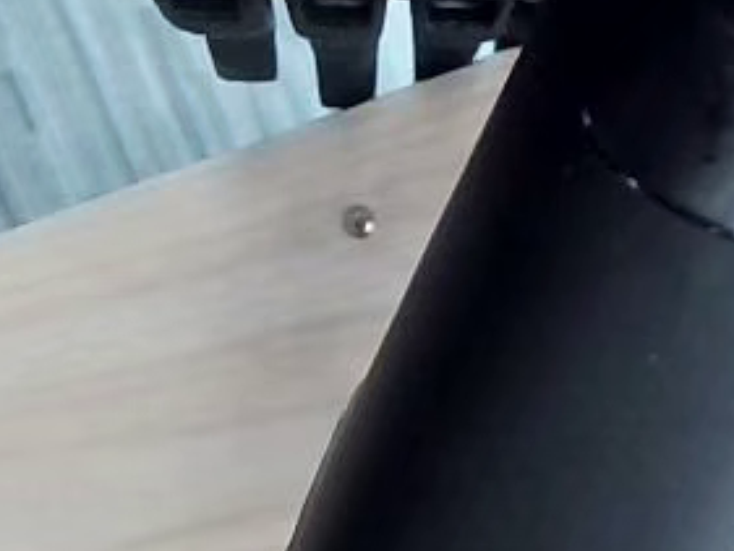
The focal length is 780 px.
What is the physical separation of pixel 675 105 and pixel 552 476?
0.083 ft

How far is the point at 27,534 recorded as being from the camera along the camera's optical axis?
0.24 m

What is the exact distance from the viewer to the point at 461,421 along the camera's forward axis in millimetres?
54

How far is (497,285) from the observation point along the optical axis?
2.06 inches

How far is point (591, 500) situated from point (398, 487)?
14 millimetres

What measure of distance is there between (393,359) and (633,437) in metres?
0.02

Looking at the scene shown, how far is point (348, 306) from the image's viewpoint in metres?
0.18

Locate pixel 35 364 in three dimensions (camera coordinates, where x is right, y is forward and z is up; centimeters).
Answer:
(-8.9, 22.8, -2.4)

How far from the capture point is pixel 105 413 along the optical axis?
218 millimetres

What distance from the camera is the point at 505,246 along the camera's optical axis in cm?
5.2

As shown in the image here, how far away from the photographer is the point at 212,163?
19.2 cm

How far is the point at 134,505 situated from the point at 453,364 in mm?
184

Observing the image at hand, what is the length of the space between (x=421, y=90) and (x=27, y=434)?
150 mm

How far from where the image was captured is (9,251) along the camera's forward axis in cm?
22.8

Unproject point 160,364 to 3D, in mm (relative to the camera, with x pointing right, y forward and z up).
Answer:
(-52, 208, -22)

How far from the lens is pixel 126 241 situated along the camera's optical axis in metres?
0.21

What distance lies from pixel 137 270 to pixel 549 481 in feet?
0.56

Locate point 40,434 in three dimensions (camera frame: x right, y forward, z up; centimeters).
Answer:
(-8.8, 23.0, -4.3)
